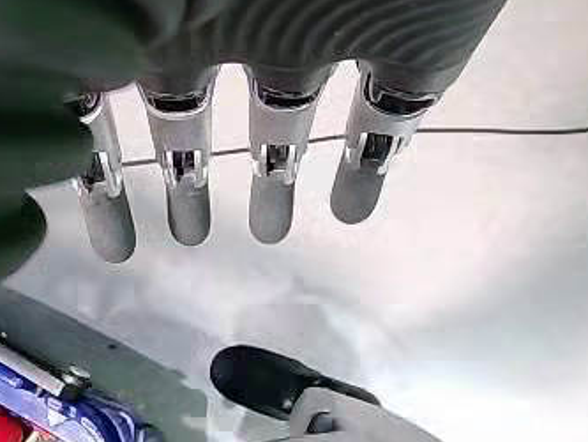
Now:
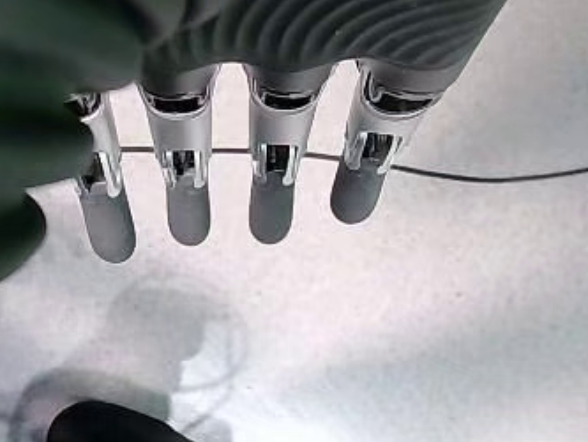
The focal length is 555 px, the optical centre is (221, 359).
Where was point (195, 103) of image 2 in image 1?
on the gripper
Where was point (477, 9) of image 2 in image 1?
on the gripper
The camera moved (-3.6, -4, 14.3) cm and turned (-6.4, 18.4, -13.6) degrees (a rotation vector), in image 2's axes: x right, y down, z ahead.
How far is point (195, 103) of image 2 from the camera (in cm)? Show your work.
In image 1: it moves with the camera, so can't triangulate
Depth ≈ 14.4 cm
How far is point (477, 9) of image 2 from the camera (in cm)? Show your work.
In image 1: it moves with the camera, so can't triangulate
Depth ≈ 7.5 cm
